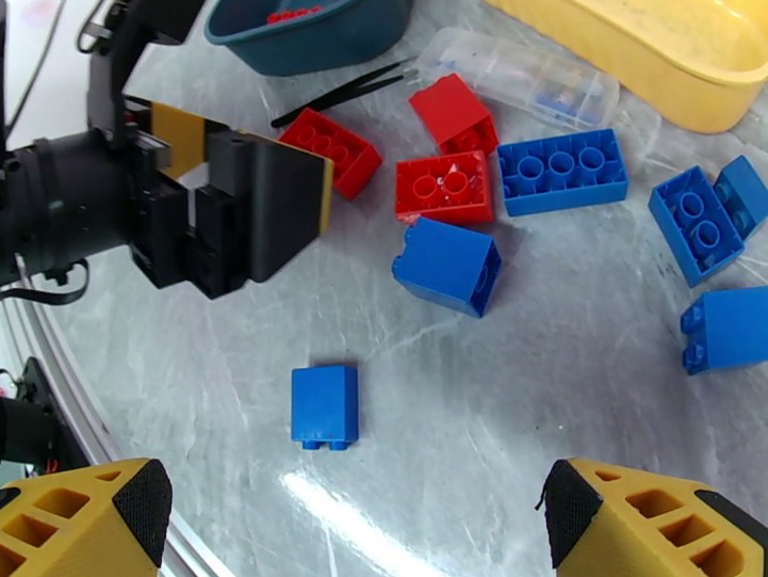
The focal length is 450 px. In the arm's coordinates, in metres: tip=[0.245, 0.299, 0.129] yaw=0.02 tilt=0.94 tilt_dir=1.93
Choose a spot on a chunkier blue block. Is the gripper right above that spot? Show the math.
Chunkier blue block: at (701, 235)
Where the gripper would land: (468, 462)
Offset right in the picture ≈ 0.128 m
Offset up in the picture ≈ 0.084 m
Picture right, in the arm's axes = (cos(yaw), sin(yaw)) = (cos(0.02), sin(0.02)) = (1.000, 0.020)
Picture up, in the arm's axes = (-sin(yaw), cos(yaw)) = (-0.020, 1.000)
Move = offset right · picture right + offset up · picture up = 0.128 · (1.000, 0.020) + 0.084 · (-0.020, 1.000) = (0.126, 0.087) m
Target = tip + move = (0.245, 0.299) + (0.126, 0.087) = (0.371, 0.386) m
Distance to move = √(0.126² + 0.087²) = 0.153 m
Lined up (within 0.02 m)? 0.153 ≥ 0.02, so no
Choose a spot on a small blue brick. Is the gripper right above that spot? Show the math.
Small blue brick: at (325, 395)
Where the gripper would land: (468, 462)
Offset right in the picture ≈ -0.067 m
Offset up in the picture ≈ 0.036 m
Picture right, in the arm's axes = (cos(yaw), sin(yaw)) = (cos(0.02), sin(0.02)) = (1.000, 0.020)
Picture up, in the arm's axes = (-sin(yaw), cos(yaw)) = (-0.020, 1.000)
Move = offset right · picture right + offset up · picture up = -0.067 · (1.000, 0.020) + 0.036 · (-0.020, 1.000) = (-0.068, 0.035) m
Target = tip + move = (0.245, 0.299) + (-0.068, 0.035) = (0.177, 0.334) m
Distance to move = √((-0.068)² + 0.035²) = 0.076 m
Lined up (within 0.02 m)? 0.076 ≥ 0.02, so no
